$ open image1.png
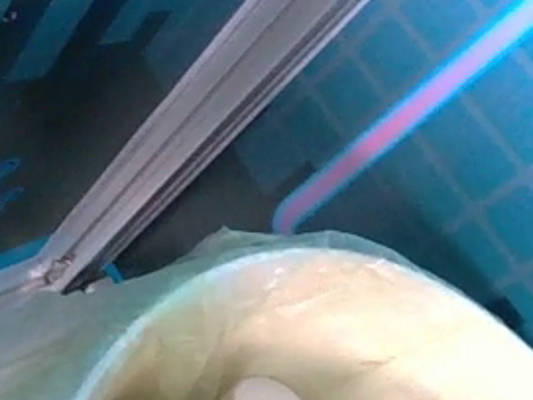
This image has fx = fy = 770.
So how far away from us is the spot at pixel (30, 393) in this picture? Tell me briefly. Maybe 189mm.
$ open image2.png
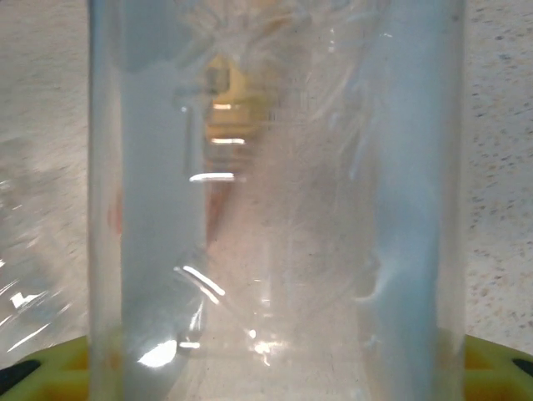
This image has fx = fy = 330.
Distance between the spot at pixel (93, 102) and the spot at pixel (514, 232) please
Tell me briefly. roughly 357mm
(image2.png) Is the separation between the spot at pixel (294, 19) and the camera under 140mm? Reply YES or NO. NO
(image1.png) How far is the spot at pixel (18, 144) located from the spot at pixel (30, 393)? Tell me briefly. Best guess: 232mm.
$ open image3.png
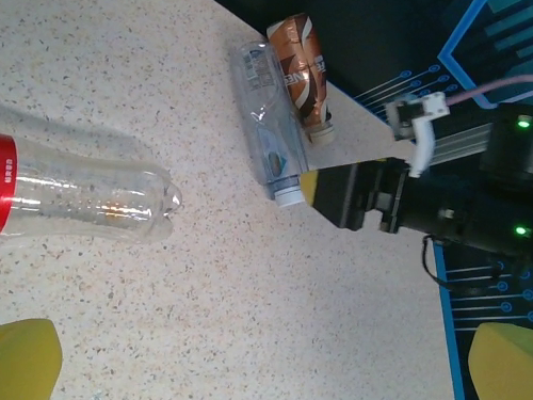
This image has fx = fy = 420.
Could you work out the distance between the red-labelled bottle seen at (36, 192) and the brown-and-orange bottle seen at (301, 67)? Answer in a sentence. It comes to 363mm.
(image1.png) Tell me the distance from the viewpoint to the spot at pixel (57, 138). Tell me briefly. 417mm.
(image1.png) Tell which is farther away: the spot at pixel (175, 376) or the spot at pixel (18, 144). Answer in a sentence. The spot at pixel (18, 144) sits farther back.
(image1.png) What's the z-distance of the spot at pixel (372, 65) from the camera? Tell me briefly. 415mm from the camera.
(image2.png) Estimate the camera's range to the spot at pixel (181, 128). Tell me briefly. Somewhere near 258mm.
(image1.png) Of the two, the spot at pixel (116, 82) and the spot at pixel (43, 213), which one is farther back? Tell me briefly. The spot at pixel (43, 213), I'd say.
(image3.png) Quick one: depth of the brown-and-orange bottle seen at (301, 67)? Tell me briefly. 510mm, roughly.
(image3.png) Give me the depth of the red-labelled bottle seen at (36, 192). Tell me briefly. 236mm.
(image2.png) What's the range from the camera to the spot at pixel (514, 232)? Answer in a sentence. It's 188mm away.
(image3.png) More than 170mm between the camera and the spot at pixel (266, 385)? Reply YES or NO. YES
